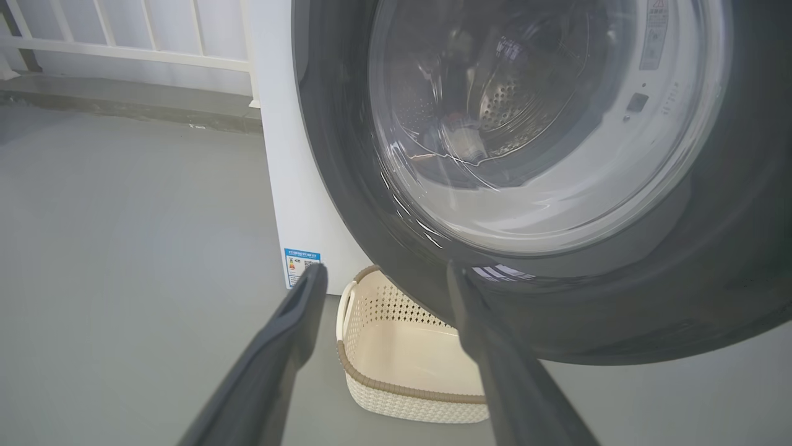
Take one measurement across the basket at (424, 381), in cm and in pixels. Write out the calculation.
Physical size ≈ 24.6 cm
Opposite edges: (338, 312), (475, 422)
Apparent size = √((475 - 338)² + (422 - 312)²) = 176 px
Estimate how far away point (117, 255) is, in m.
0.609
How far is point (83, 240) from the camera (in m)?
0.621
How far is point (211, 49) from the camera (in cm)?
97.0
